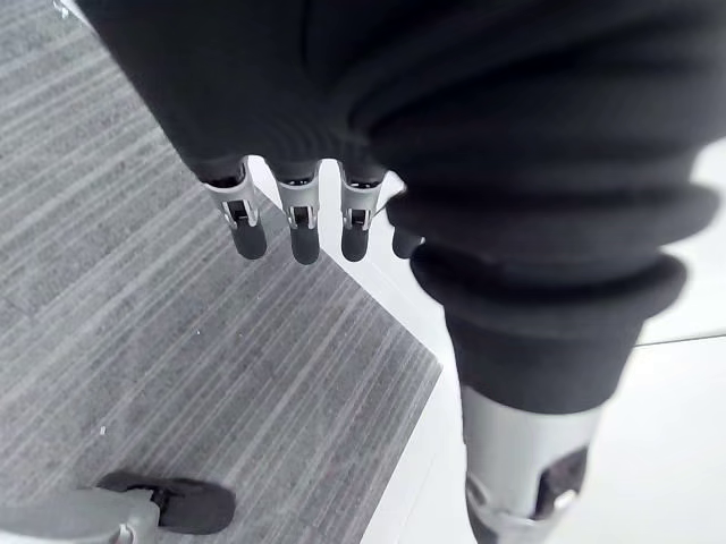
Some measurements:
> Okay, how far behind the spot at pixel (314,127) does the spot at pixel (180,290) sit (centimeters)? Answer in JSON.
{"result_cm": 43.8}
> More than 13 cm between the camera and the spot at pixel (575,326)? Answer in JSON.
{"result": false}
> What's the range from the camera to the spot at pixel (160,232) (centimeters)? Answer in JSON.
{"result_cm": 51.6}
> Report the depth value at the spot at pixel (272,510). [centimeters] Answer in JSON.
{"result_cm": 49.0}
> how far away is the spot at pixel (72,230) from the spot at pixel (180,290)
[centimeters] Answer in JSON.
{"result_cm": 16.3}
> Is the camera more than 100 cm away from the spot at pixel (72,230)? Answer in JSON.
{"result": false}
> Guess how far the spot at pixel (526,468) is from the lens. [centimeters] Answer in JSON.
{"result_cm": 7.0}
